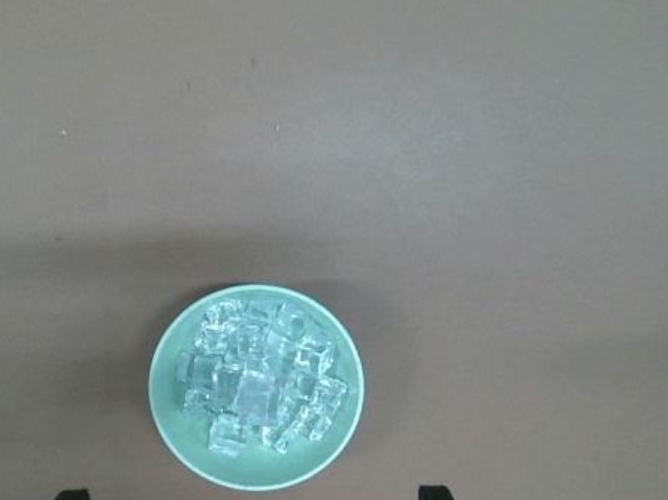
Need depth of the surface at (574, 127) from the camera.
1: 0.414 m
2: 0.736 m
1
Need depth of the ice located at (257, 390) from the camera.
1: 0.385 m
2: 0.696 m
1
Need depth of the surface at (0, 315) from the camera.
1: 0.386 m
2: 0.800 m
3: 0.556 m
1
